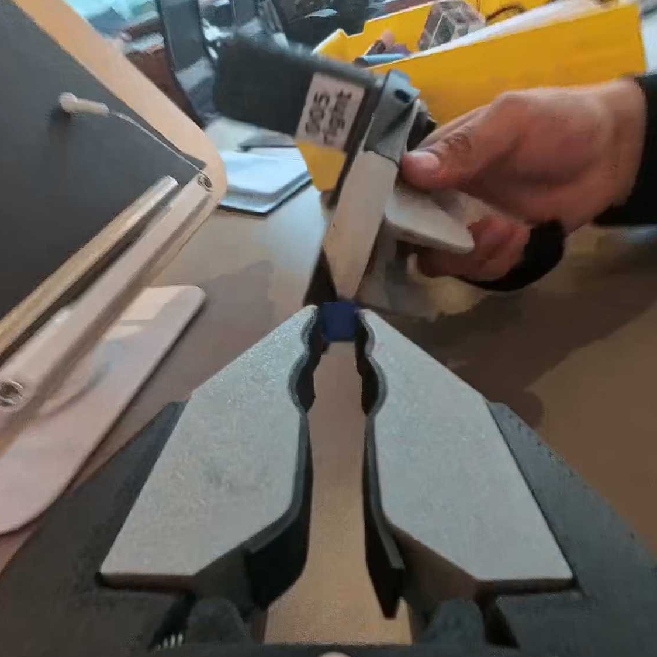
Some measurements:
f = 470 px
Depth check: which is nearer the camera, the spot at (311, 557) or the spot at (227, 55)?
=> Pretty sure it's the spot at (311, 557).
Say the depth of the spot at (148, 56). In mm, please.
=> 2548 millimetres, roughly.
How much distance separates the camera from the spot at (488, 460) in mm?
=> Its depth is about 80 millimetres.
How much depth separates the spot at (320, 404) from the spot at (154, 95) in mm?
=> Just about 99 millimetres.
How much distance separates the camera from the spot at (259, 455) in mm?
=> Roughly 82 millimetres from the viewpoint.
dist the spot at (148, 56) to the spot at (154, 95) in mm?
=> Looks like 2619 millimetres.
